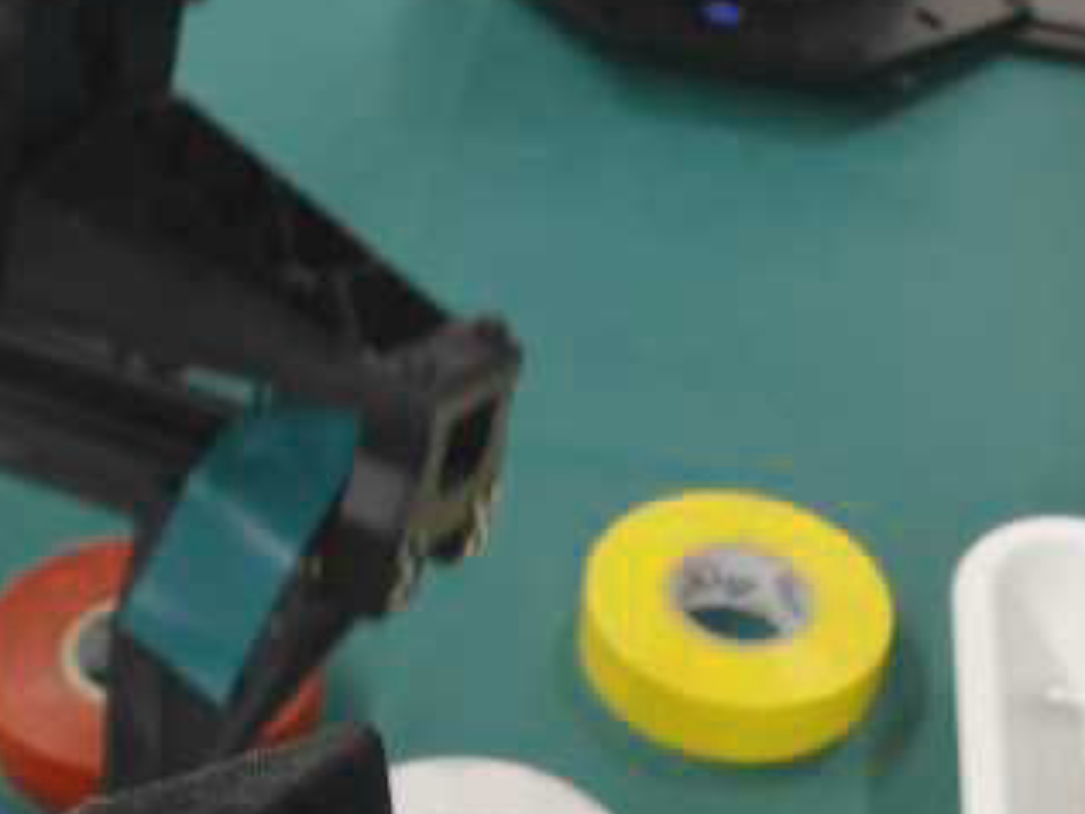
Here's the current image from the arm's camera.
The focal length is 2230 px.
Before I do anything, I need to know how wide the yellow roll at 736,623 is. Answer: Approx. 7.1 centimeters.
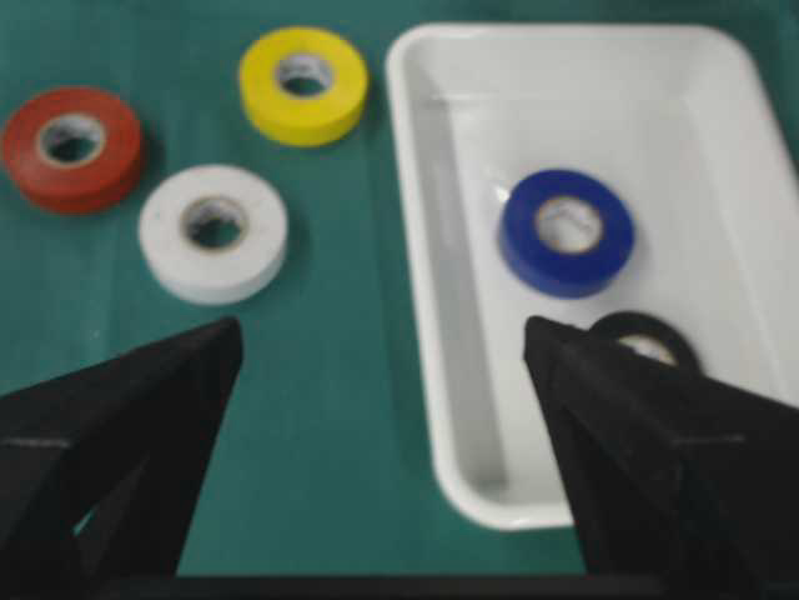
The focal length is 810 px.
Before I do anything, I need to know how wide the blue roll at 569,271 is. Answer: Approx. 7.0 centimeters.
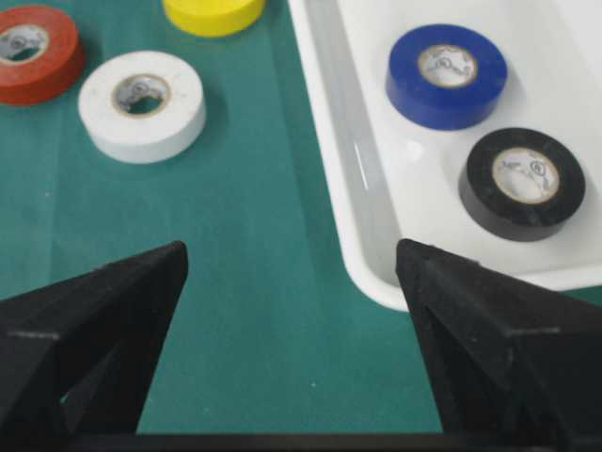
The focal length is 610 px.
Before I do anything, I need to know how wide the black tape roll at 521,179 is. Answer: Approx. 6.3 centimeters.
